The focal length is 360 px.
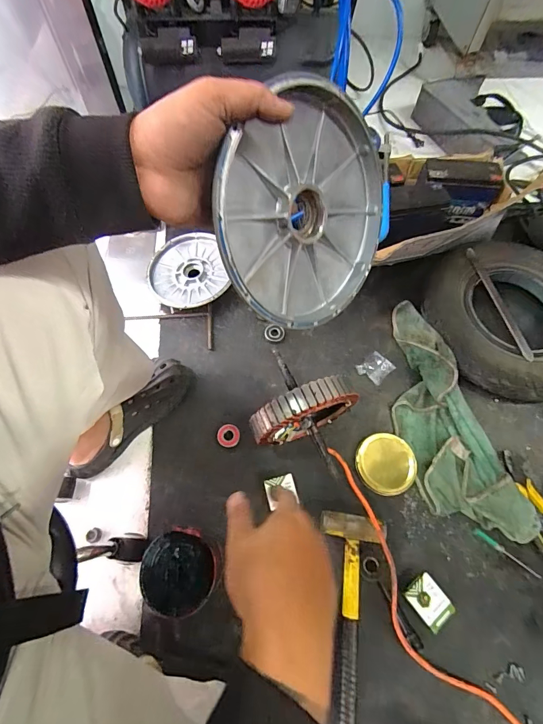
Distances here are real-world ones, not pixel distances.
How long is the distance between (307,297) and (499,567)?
0.64 meters

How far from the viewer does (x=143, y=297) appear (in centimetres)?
93.1

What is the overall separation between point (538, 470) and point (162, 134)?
871 mm

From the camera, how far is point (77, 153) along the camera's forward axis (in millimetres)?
254

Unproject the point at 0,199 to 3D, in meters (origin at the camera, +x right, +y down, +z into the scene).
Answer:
(-0.200, -0.120, 0.256)

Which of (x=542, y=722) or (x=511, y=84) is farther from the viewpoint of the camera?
(x=511, y=84)

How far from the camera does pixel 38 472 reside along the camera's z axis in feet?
1.36

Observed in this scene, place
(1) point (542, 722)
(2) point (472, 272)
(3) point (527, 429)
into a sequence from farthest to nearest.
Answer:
(2) point (472, 272) → (3) point (527, 429) → (1) point (542, 722)

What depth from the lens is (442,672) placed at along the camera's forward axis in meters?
0.61

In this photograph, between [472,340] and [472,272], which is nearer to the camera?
[472,340]

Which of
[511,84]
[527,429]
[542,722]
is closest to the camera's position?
[542,722]

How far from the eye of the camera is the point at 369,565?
0.67 m

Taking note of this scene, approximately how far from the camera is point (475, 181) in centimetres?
84.7

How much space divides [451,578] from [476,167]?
0.89m

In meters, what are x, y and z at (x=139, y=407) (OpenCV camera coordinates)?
(-0.263, 0.088, 0.716)

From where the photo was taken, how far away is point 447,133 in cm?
106.0

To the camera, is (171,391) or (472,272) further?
(472,272)

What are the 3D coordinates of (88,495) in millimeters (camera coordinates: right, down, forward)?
(-364, 263, 723)

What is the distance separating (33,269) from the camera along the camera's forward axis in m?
0.33

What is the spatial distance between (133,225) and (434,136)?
3.814ft

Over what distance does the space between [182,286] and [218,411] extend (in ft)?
1.06

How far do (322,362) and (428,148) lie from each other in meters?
0.83

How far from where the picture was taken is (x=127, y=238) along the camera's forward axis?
0.98 meters
